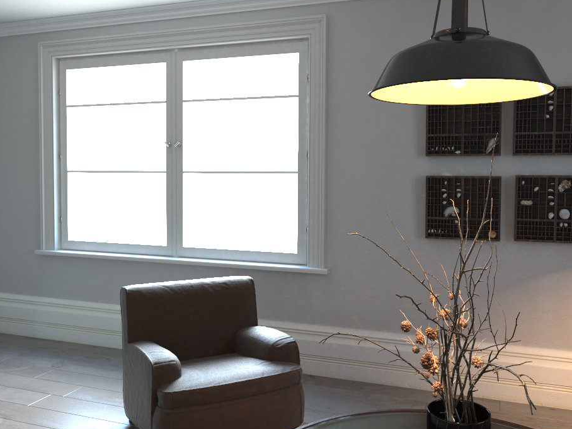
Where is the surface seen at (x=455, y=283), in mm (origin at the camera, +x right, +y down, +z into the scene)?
(1121, 455, 3688)

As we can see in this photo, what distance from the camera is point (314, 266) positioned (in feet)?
13.2

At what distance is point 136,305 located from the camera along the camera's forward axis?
10.4 feet

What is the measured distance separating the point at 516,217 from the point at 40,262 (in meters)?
3.92

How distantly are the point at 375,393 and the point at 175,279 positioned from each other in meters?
1.79

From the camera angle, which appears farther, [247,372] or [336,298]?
[336,298]

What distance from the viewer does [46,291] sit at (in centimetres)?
497

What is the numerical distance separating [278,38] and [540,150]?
1951 mm

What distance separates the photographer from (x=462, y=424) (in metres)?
1.53

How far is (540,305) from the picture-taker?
11.5 ft

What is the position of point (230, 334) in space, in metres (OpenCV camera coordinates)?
(-0.33, 0.72, 3.39)

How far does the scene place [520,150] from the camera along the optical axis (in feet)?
11.4

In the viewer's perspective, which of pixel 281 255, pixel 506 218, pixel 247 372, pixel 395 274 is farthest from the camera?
pixel 281 255

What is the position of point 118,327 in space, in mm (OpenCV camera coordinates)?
(-1374, 926, 4655)

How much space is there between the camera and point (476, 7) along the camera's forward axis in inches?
139

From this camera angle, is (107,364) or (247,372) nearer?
(247,372)

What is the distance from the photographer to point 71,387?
382 cm

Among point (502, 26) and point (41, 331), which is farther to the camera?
point (41, 331)

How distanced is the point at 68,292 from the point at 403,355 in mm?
2890

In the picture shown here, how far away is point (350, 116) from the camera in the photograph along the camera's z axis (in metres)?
3.87

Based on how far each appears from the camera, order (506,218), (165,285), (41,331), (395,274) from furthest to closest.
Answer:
(41,331) > (395,274) > (506,218) > (165,285)

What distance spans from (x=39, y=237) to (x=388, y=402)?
3.30 m

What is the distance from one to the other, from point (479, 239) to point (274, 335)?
57.8 inches
